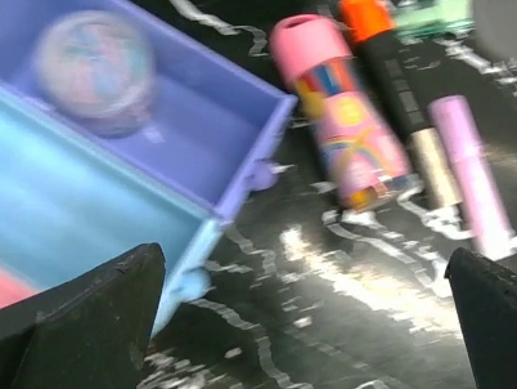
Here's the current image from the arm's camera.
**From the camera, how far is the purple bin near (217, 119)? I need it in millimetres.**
Approximately 334 millimetres.

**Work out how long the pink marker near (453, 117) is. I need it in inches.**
Approximately 4.6 inches.

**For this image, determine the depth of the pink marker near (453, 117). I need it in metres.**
Approximately 0.345 metres.

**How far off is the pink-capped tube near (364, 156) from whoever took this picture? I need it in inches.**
Approximately 11.9 inches.

